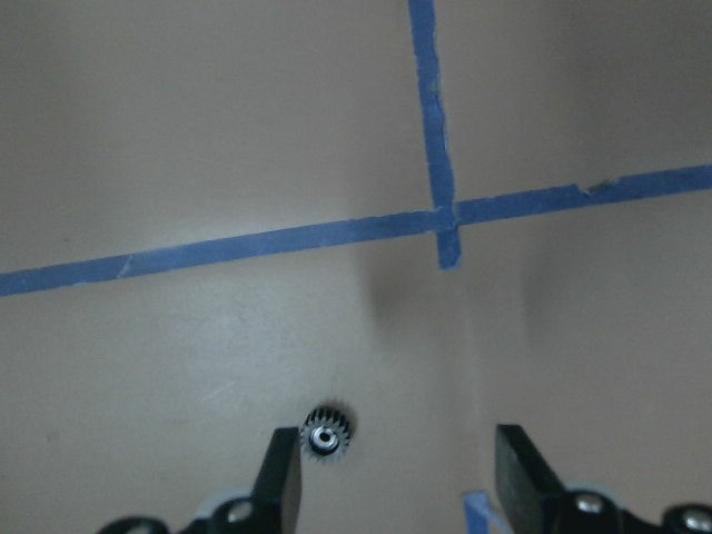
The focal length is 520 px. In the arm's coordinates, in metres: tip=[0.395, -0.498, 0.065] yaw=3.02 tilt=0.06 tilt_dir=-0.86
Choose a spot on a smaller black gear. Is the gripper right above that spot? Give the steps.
Smaller black gear: at (327, 427)
Where the gripper would land: (392, 387)
Offset right in the picture ≈ -0.028 m
Offset up in the picture ≈ -0.017 m
Picture right, in the arm's axes = (cos(yaw), sin(yaw)) = (cos(3.02), sin(3.02)) = (-0.993, 0.121)
Picture up, in the arm's axes = (-sin(yaw), cos(yaw)) = (-0.121, -0.993)
Move = offset right · picture right + offset up · picture up = -0.028 · (-0.993, 0.121) + (-0.017) · (-0.121, -0.993) = (0.030, 0.013) m
Goal = tip + move = (0.395, -0.498) + (0.030, 0.013) = (0.425, -0.485) m
Length of the move = √(0.030² + 0.013²) = 0.033 m
Lined up (within 0.02 m)? 0.033 ≥ 0.02, so no
